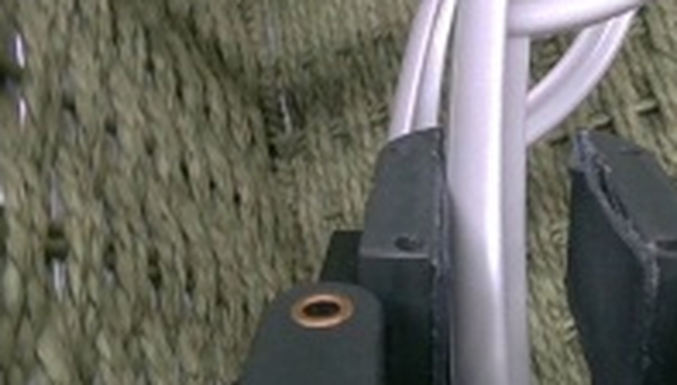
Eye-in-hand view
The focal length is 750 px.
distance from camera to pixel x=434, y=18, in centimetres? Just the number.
15.3
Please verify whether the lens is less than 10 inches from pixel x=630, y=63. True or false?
true
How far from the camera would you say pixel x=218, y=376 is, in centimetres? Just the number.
14.8
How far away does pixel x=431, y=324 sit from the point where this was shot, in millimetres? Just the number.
76
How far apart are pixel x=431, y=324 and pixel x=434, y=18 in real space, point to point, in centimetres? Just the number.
9.2
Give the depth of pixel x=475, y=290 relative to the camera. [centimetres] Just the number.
8.4
